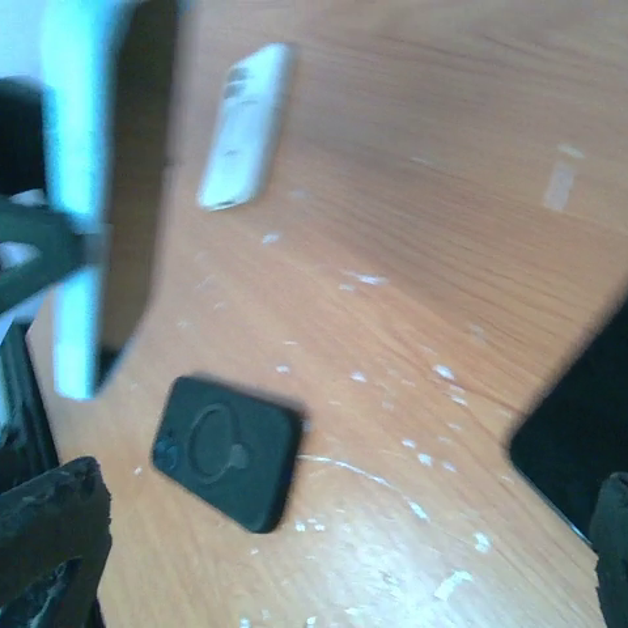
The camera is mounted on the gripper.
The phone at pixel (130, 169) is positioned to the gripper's left.
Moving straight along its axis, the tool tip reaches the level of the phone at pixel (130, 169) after 89 mm.
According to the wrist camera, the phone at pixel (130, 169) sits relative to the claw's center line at 39 mm up.
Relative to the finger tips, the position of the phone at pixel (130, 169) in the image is higher.
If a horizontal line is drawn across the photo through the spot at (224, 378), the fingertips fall below it.
